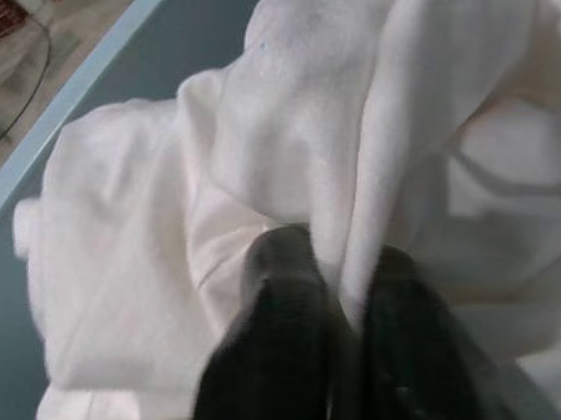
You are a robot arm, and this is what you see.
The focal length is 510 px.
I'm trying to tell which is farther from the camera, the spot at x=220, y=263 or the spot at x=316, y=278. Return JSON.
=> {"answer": "spot at x=220, y=263"}
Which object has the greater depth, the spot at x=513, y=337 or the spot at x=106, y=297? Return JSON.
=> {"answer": "spot at x=106, y=297"}
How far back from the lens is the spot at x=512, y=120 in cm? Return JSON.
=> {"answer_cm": 9.8}
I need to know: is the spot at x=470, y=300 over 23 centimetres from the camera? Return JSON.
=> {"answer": false}
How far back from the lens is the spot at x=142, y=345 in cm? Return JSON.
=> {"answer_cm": 10.7}
